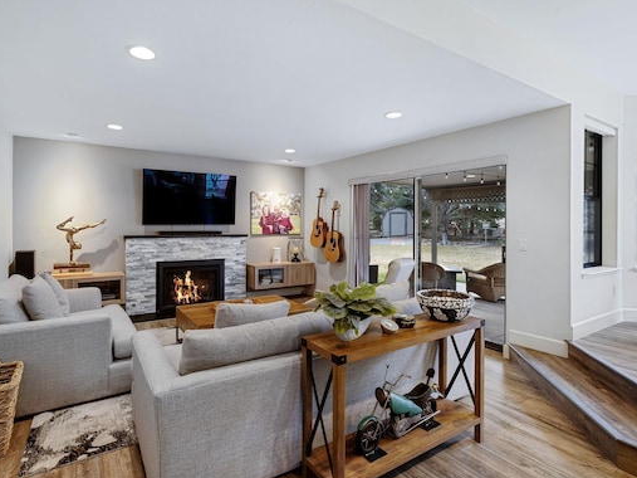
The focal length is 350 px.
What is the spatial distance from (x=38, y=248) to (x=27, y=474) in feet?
11.7

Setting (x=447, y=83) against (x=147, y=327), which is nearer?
(x=447, y=83)

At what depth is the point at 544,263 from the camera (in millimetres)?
3515

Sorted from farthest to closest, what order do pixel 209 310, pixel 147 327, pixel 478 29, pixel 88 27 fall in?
pixel 147 327
pixel 209 310
pixel 478 29
pixel 88 27

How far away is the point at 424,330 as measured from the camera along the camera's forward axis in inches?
80.6

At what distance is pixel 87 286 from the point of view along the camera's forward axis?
448 centimetres

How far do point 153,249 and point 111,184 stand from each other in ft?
3.70

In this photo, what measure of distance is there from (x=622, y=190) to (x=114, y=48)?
5.06 m

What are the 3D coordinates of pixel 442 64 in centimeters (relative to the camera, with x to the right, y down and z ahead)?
(85, -120, 247)

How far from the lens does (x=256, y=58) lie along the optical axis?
92.5 inches

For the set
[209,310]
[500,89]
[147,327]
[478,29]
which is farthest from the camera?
[147,327]

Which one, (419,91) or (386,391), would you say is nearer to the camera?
(386,391)

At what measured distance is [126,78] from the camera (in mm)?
2616

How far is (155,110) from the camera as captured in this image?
3.34 metres

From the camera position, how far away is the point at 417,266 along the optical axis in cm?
485

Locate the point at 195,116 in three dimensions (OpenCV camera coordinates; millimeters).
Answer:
(-1292, -1273, 3547)

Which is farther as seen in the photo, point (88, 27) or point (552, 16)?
point (552, 16)

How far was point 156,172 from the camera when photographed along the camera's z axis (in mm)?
5093

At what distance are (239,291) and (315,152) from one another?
2570mm

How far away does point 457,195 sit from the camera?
4418mm

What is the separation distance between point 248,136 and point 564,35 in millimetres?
3203

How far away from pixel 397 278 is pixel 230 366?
242 cm

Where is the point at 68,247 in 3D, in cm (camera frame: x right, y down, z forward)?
(-346, 11, 460)
